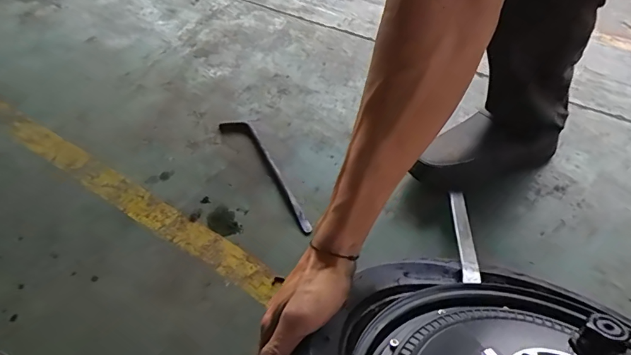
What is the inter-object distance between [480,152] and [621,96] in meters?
0.380

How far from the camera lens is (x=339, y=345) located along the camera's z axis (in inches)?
13.41

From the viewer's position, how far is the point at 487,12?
1.009 ft

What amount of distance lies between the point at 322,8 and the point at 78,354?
87.6 centimetres

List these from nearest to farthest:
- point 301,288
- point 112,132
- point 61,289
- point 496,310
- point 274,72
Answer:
point 301,288 < point 496,310 < point 61,289 < point 112,132 < point 274,72

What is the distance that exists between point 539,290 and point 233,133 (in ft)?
1.755

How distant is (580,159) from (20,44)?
1195 millimetres

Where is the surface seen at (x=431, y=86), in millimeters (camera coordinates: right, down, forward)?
(86, -67, 318)

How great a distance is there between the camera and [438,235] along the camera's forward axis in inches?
24.73

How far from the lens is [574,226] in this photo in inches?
24.18

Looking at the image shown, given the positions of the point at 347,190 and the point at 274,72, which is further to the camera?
the point at 274,72

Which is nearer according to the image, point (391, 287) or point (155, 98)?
point (391, 287)

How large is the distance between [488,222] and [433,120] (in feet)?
1.157

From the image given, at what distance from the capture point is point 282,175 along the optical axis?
694 millimetres

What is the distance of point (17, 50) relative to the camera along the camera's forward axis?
39.10 inches

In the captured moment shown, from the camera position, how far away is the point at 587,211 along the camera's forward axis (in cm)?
63.1

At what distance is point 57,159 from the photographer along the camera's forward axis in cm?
74.0

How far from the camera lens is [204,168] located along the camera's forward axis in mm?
718

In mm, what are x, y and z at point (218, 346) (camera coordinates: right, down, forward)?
(-119, 207, 526)

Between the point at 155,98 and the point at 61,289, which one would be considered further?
the point at 155,98

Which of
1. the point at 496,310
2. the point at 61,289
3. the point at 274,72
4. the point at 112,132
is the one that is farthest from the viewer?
the point at 274,72

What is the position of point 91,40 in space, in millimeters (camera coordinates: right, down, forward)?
(-507, -311, 971)

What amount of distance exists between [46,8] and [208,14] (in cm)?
42.2
